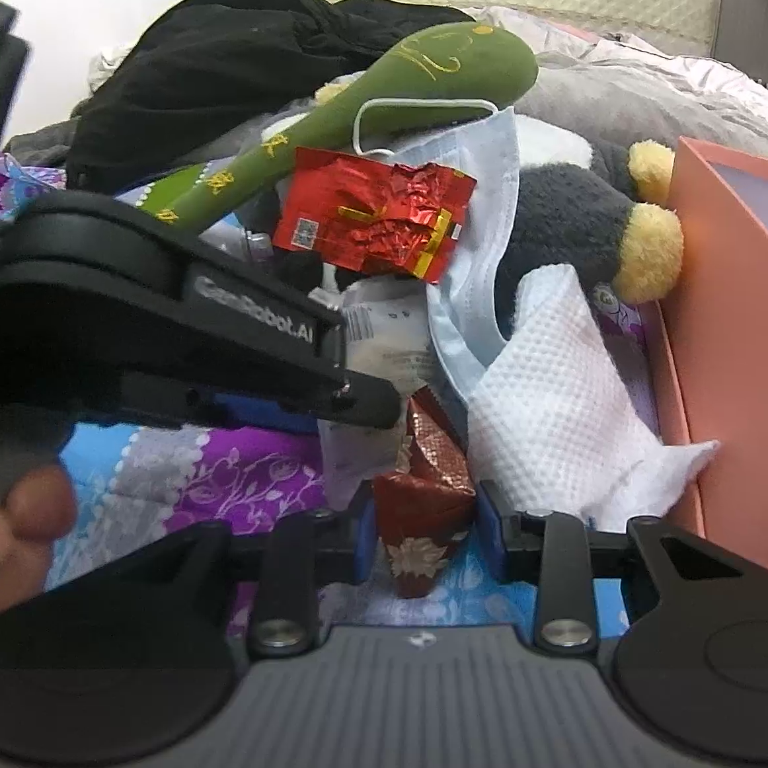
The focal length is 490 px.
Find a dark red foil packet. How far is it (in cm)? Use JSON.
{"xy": [370, 217], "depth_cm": 22.1}
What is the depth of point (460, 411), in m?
0.189
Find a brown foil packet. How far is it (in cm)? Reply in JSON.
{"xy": [425, 503], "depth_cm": 12.7}
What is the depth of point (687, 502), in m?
0.163
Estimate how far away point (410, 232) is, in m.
0.208
